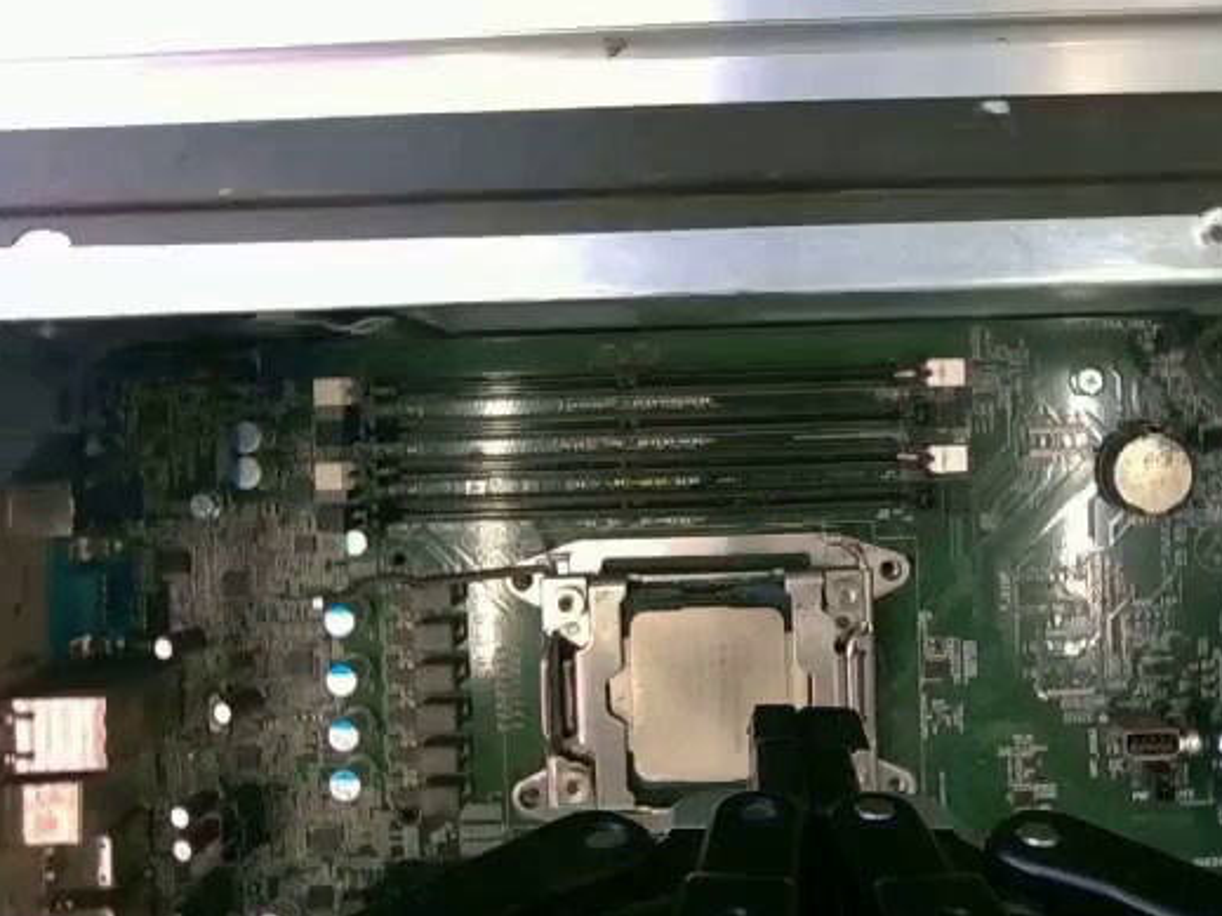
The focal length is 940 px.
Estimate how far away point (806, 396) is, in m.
0.24
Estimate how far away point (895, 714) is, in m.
0.24
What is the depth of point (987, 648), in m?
0.24
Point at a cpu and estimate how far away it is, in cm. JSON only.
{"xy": [700, 686], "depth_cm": 23.4}
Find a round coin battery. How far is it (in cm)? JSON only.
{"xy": [1150, 472], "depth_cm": 23.7}
